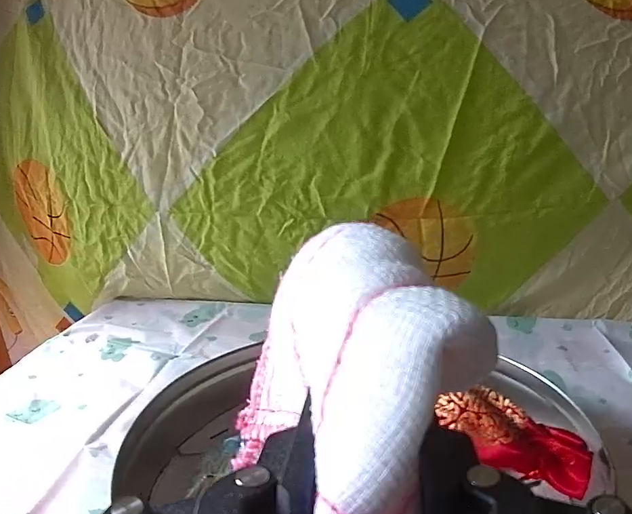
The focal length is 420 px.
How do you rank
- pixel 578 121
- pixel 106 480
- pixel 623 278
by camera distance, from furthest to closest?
pixel 623 278 > pixel 578 121 > pixel 106 480

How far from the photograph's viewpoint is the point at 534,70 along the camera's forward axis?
0.376 meters

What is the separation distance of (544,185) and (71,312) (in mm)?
746

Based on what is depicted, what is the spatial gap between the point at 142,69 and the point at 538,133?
0.479 meters

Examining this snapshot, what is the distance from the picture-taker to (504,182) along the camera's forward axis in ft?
1.375

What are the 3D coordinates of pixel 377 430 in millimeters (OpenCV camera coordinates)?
(12, 35, 78)

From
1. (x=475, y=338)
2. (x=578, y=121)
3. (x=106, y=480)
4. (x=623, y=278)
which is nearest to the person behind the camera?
(x=475, y=338)

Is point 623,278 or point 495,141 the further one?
point 623,278

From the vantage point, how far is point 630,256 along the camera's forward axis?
1.408 ft

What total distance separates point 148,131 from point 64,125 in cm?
15.5

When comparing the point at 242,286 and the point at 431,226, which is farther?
the point at 242,286

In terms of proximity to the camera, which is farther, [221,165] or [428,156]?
[221,165]

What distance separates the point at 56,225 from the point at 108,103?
20.5 centimetres

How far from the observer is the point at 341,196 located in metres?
0.459

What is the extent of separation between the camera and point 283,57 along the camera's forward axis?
426 mm

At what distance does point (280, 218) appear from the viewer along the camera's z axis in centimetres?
48.2

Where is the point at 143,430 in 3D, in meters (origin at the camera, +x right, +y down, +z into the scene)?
(-0.108, 0.102, 0.221)

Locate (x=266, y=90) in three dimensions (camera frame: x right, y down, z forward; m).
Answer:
(-0.059, -0.187, 0.440)

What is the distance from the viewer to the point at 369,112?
0.426 m

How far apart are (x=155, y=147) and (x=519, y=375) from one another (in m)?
0.468

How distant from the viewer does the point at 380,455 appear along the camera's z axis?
0.075m

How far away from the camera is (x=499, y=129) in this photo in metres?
0.403

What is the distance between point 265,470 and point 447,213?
40.8cm
